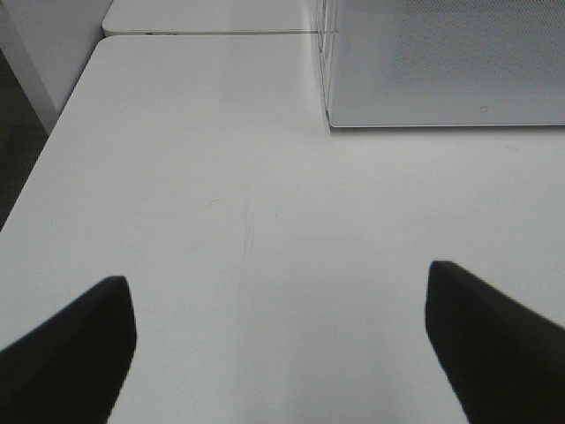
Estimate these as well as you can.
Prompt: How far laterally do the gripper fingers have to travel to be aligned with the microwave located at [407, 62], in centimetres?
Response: right: 14.1 cm

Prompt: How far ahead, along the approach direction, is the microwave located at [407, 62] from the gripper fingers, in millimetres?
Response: 384 mm

